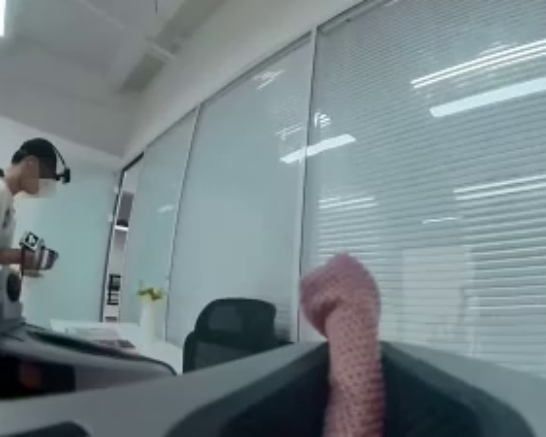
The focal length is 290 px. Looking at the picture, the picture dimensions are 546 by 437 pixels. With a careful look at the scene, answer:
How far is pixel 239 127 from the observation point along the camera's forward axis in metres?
1.491

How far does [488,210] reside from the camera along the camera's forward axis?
22.31 inches

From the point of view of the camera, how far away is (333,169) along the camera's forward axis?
96.9cm

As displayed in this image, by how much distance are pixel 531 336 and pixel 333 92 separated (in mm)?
1010

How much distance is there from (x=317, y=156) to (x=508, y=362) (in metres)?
0.858

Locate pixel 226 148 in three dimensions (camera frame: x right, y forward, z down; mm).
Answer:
(-250, 1546, -361)

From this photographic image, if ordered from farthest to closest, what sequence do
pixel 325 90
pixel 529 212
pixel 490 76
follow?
pixel 325 90 > pixel 490 76 > pixel 529 212

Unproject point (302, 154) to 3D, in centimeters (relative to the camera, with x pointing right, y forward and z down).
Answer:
(10.5, 109.3, -24.2)

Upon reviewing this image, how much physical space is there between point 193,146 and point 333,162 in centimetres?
118.4

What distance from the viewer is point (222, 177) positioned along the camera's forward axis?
1.506 m

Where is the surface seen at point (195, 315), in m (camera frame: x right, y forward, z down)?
(-0.392, 1.463, 0.475)

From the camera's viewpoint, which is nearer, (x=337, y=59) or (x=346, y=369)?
(x=346, y=369)

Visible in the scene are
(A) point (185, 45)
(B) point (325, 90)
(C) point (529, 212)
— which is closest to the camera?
(C) point (529, 212)

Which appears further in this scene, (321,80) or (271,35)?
(271,35)

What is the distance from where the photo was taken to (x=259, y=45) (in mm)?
1537

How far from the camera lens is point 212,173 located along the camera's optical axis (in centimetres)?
159.5

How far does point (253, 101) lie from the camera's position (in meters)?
1.455

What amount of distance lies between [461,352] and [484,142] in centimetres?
53.1

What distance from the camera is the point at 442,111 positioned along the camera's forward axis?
2.281 feet

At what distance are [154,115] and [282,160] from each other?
6.978 feet

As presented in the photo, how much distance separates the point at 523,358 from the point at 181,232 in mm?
1671

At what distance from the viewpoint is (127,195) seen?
337.5cm

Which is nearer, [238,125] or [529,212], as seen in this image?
[529,212]
